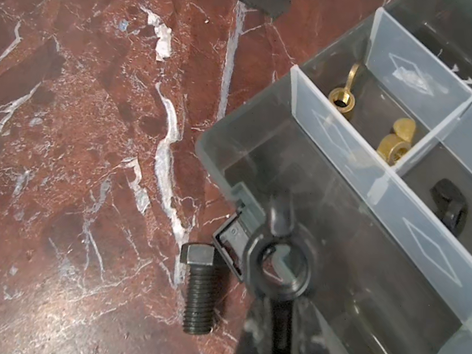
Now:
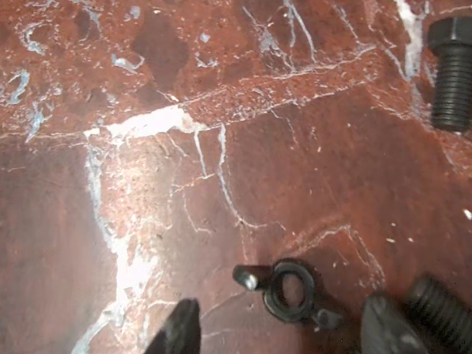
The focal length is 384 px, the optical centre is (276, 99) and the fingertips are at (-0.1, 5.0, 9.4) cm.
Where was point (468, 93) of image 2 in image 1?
[205, 303]
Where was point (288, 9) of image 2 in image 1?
[85, 236]
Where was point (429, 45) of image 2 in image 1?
[181, 262]
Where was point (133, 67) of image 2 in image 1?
out of view
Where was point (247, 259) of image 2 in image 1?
out of view
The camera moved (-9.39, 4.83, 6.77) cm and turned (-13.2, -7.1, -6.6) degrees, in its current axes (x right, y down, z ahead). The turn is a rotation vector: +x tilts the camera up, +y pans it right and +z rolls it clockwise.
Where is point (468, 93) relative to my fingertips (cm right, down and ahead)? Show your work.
Same point in image 1: (205, 303)
Lens distortion: small
With the camera's turn undone = (205, 303) rotated by (13.2, 7.1, 6.6) degrees = (242, 192)
Disparity in x = 242 - 468 = -226 px
Pixels from centre = 242 - 276 = -34 px
Depth = (focal length * move right - pixels from centre * move ahead) / disparity = (384 * (-9.39) - (-34) * 6.77) / (-226) = (-3605.76 - (-230.18)) / (-226) = -3375.58 / (-226) = 14.9 cm
Right of the camera = (x - centre x) * depth / focal length = (468 - 276) * 14.9 / 384 = 7.5 cm
Down from the camera = (y - centre y) * depth / focal length = (93 - 99) * 14.9 / 384 = -0.2 cm
Offset = (right, down, depth) - fingertips = (7.5, -0.2, 14.9) - (-0.1, 5.0, 9.4) = (7.6, -5.2, 5.5) cm
Between the fingers? no
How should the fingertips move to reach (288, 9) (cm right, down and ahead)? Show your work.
Same point in image 1: (85, 236)
Lens distortion: small
With the camera's turn undone = (85, 236) rotated by (13.2, 7.1, 6.6) degrees = (140, 120)
Disparity in x = 140 - 288 = -148 px
Pixels from centre = 140 - 276 = -136 px
Depth = (focal length * move right - pixels from centre * move ahead) / disparity = (384 * (-9.39) - (-136) * 6.77) / (-148) = (-3605.76 - (-920.72)) / (-148) = -2685.04 / (-148) = 18.1 cm
Right of the camera: about 0.6 cm
Down from the camera: about -4.0 cm
Offset = (right, down, depth) - fingertips = (0.6, -4.0, 18.1) - (-0.1, 5.0, 9.4) = (0.7, -9.0, 8.7) cm
Between the fingers? no
